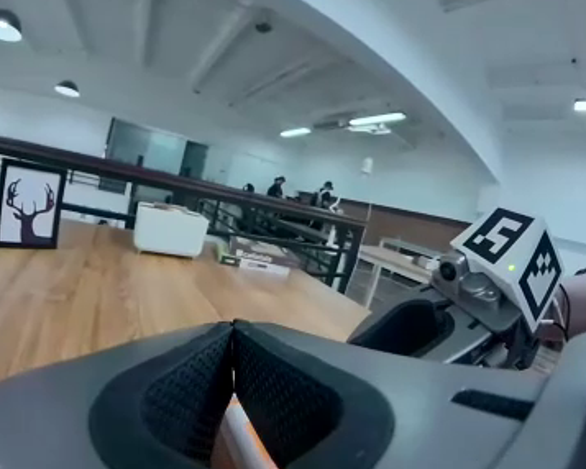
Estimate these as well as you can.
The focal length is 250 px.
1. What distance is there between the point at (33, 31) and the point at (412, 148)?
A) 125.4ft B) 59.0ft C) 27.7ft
C
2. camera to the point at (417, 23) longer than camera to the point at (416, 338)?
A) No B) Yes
B
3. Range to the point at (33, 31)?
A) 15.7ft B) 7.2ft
B
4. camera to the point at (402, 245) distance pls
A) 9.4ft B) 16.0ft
B
